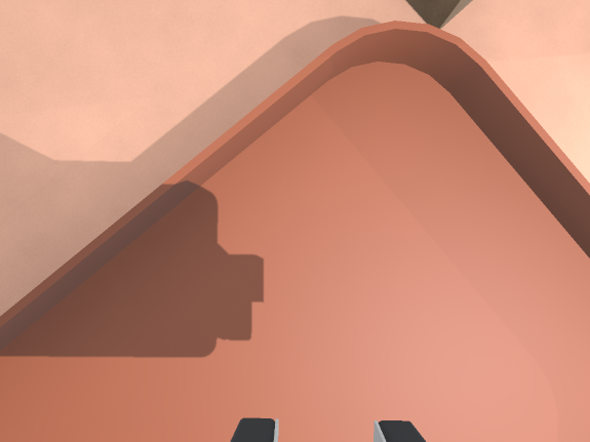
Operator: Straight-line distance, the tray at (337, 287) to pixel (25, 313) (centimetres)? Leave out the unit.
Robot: 12.5
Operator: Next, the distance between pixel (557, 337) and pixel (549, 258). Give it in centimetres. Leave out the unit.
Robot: 3.6
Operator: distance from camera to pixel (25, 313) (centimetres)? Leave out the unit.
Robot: 19.0
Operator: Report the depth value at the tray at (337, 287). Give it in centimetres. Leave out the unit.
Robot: 22.1
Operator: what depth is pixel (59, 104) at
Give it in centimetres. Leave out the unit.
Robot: 22.3
